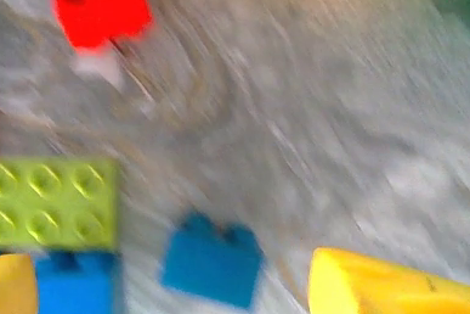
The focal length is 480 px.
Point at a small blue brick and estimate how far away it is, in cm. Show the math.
Pixel: (210, 259)
Opposite edges: (169, 246), (258, 272)
Apparent size = √((258 - 169)² + (272 - 246)²) = 93 px
Real size ≈ 3.0 cm
Distance = focal length · real size / apparent size = 480 · 3.0 / 93 = 15.5 cm
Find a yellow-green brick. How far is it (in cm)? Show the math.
Pixel: (47, 201)
Opposite edges: (50, 250), (52, 158)
Apparent size = √((52 - 50)² + (250 - 158)²) = 92 px
Real size ≈ 3.2 cm
Distance = focal length · real size / apparent size = 480 · 3.2 / 92 = 16.7 cm
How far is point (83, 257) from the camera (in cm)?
16.2
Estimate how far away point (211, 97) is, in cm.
19.2
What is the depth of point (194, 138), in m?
0.191
